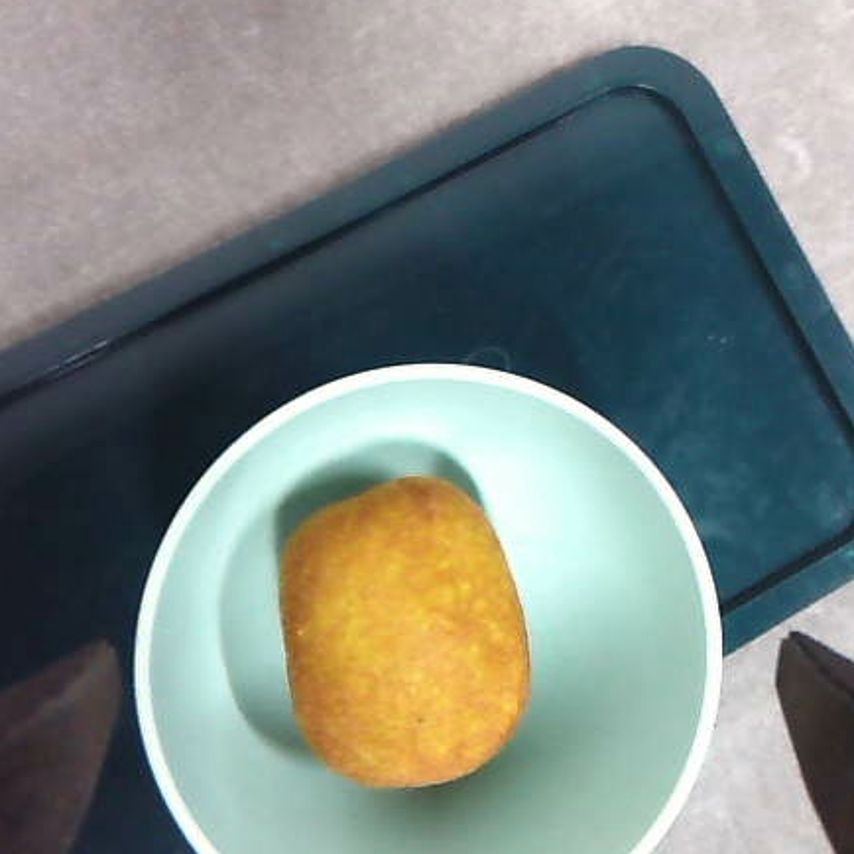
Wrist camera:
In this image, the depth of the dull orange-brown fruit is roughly 19.6cm.
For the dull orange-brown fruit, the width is 5.6cm.
